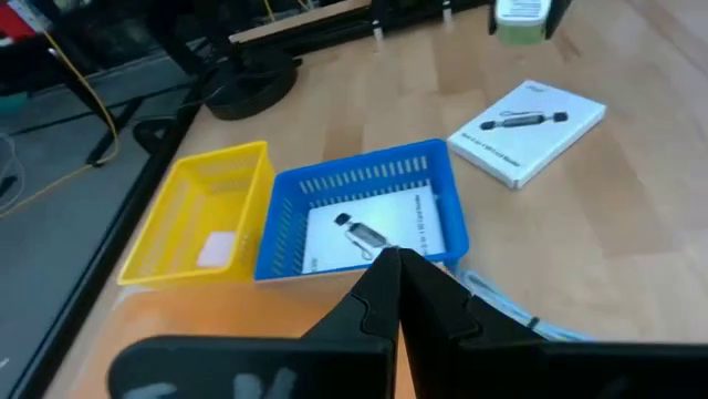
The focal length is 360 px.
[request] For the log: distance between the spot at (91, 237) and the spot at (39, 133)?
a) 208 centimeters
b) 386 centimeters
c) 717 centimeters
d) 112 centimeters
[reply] a)
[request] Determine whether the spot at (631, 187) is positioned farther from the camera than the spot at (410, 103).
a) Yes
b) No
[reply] b)
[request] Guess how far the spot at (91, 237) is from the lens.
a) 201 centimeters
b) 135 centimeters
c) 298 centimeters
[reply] a)
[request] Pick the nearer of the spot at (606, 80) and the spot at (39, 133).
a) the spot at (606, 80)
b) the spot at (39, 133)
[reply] a)
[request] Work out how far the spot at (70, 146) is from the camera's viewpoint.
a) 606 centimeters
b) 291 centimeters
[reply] b)
